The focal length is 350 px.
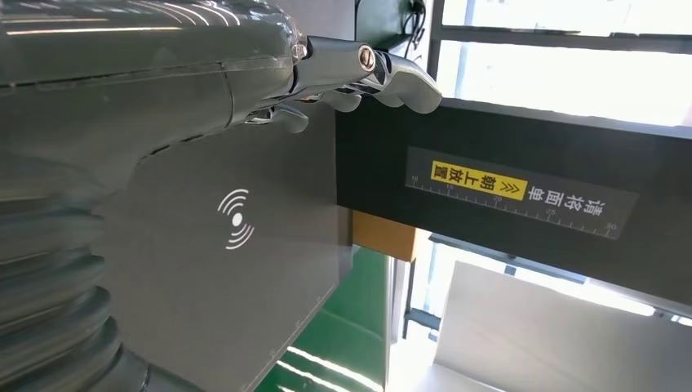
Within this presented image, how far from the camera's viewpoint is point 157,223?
0.758 feet
